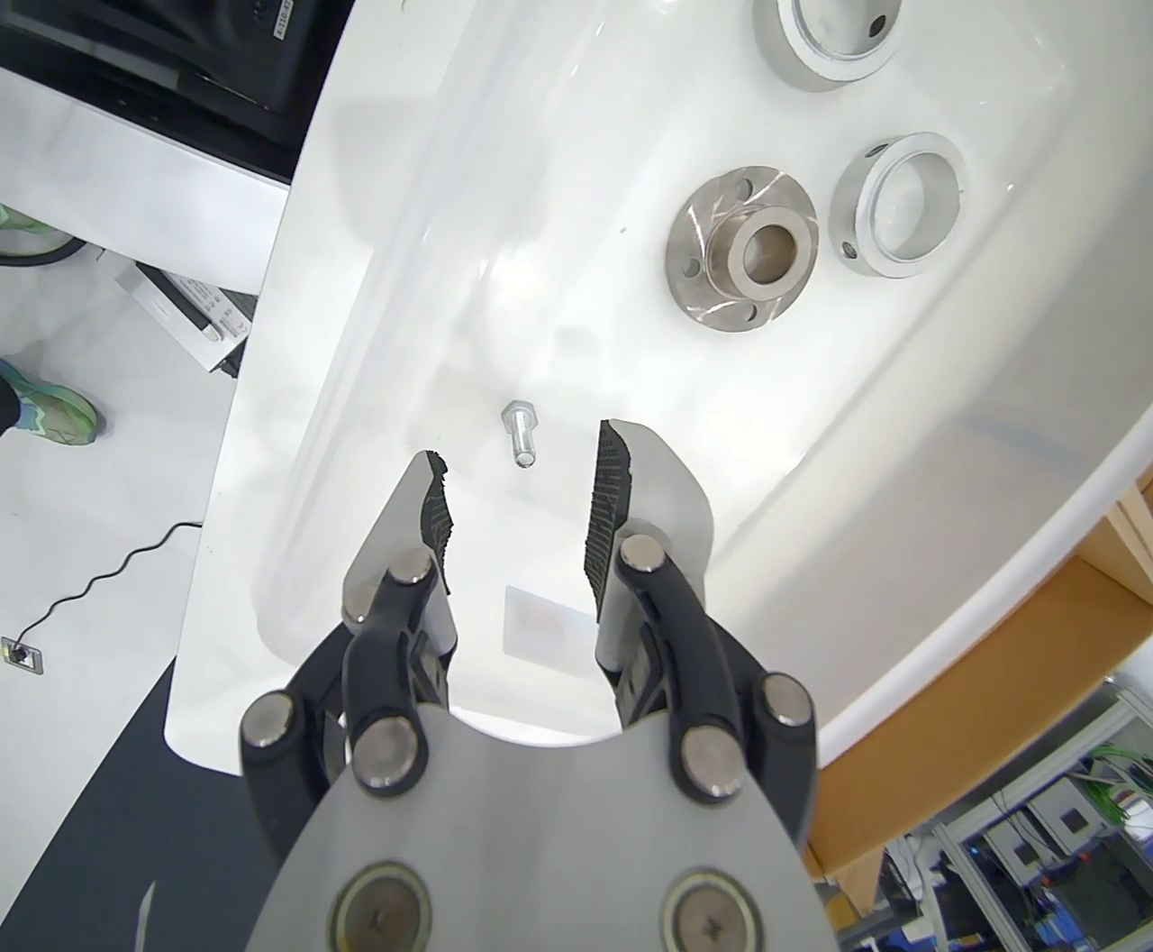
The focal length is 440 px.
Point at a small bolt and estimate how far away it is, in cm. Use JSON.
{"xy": [522, 435], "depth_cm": 17.6}
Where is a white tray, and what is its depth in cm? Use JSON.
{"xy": [367, 298], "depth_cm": 15.9}
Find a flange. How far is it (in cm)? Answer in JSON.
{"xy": [740, 264], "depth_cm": 14.1}
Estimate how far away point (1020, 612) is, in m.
0.28
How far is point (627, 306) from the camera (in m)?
0.17
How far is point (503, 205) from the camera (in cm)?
14.9
